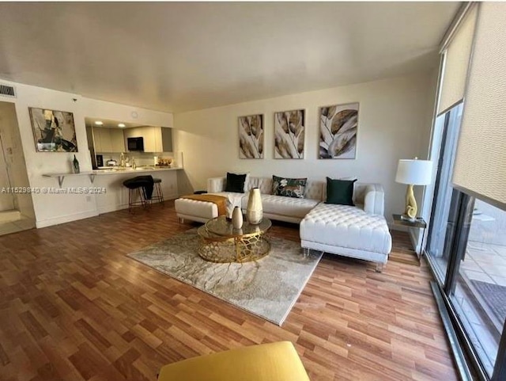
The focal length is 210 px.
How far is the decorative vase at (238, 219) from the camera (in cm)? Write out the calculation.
Opposite edges: (237, 206), (237, 229)
Physical size ~ 29.2 cm
Size in pixels = 229 - 206 = 23 px
Depth = focal length * physical size / size in pixels = 210 * 29.2 / 23 = 266.6 cm
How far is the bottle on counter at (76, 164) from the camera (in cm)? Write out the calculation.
Opposite edges: (74, 154), (77, 173)
Physical size ~ 39.1 cm
Size in pixels = sqrt((77 - 74)**2 + (173 - 154)**2) = 19 px
Depth = focal length * physical size / size in pixels = 210 * 39.1 / 19 = 432.2 cm
